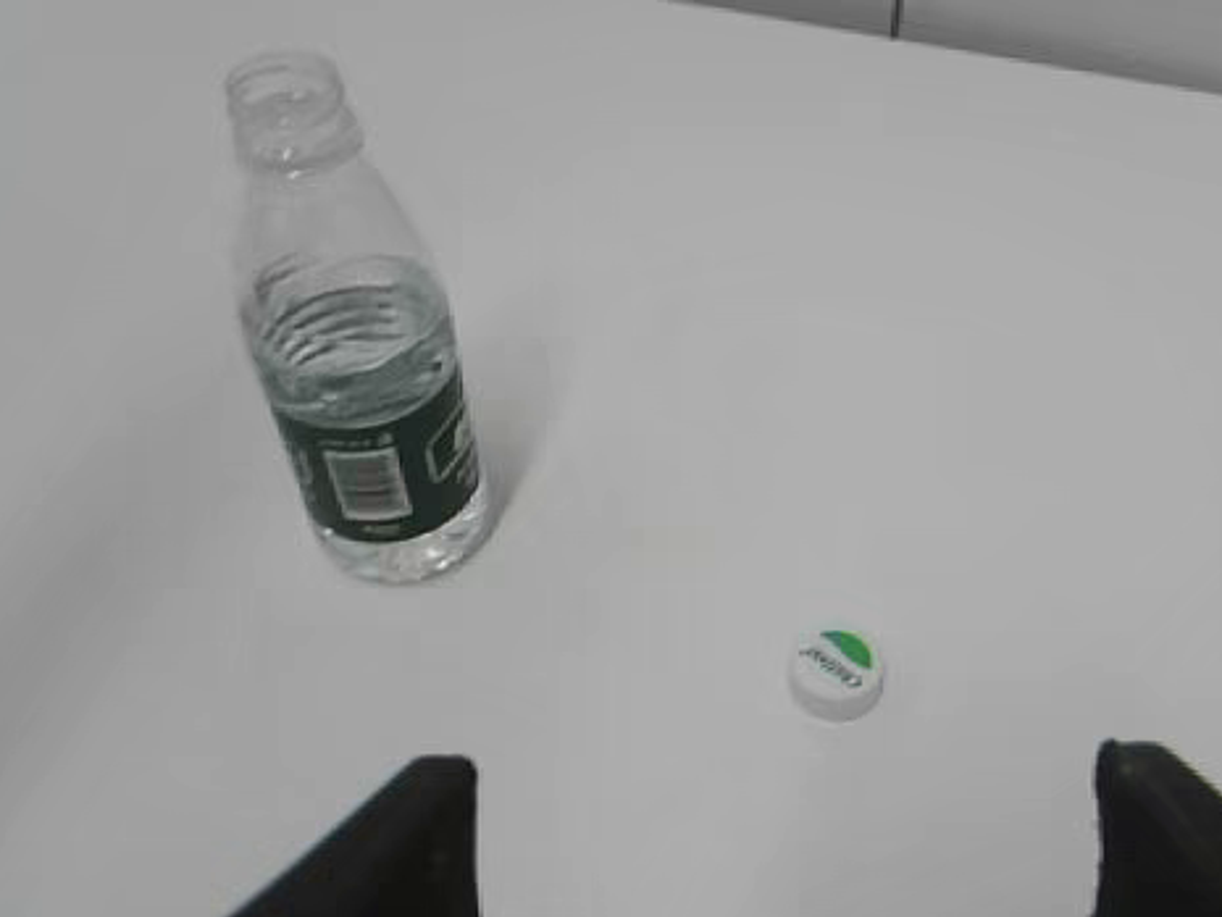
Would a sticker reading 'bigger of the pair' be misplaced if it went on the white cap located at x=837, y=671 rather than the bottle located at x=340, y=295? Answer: Yes.
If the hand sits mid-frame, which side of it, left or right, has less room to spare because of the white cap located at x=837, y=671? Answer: Right.
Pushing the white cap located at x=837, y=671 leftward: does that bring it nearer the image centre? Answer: Yes.
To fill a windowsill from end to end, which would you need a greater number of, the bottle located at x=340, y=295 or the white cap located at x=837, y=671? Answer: The white cap.
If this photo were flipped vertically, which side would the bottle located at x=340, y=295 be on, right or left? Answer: Left.
